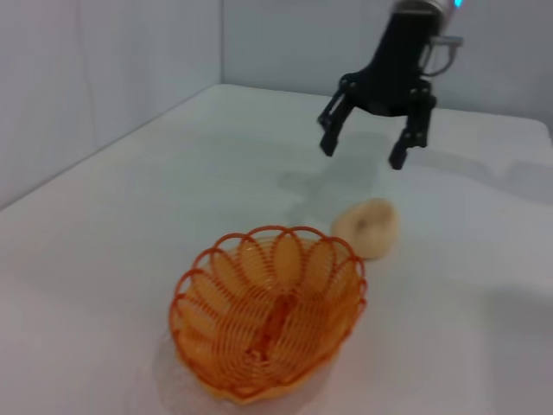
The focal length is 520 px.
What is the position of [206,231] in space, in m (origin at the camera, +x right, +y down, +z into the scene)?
(-0.066, 0.022, 0.540)

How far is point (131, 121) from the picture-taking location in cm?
75.8

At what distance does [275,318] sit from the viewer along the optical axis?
1.348ft

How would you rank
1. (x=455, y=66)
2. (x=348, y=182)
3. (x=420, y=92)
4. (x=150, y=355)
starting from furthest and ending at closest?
(x=455, y=66)
(x=348, y=182)
(x=420, y=92)
(x=150, y=355)

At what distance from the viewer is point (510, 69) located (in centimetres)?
85.4

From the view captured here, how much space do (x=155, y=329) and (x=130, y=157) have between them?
342 mm

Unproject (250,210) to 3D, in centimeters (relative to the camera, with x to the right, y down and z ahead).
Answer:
(-2.3, 0.1, 58.1)

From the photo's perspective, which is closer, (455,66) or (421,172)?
(421,172)

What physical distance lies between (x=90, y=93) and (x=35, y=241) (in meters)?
0.226

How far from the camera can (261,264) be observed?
1.479ft

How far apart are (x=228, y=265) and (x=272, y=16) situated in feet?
2.096

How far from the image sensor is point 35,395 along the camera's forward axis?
352 millimetres

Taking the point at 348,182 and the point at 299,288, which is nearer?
the point at 299,288

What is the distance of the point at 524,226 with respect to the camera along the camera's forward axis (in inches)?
22.30

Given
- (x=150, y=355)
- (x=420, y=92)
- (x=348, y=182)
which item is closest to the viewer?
(x=150, y=355)

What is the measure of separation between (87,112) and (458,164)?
0.485 metres

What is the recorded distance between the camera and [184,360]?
0.347 m

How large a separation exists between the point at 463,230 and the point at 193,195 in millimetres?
299

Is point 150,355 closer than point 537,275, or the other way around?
point 150,355

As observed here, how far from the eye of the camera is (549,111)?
86.1 cm

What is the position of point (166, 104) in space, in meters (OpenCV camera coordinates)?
(-0.166, -0.168, 0.837)

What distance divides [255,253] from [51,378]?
0.179 m

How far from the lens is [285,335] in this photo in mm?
395
